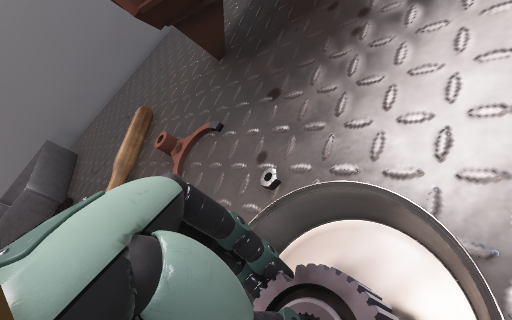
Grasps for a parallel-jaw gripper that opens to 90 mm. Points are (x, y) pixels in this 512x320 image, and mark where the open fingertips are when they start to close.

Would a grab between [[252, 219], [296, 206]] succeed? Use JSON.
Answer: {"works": false, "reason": "misses"}

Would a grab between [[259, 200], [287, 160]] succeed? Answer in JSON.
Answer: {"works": true}

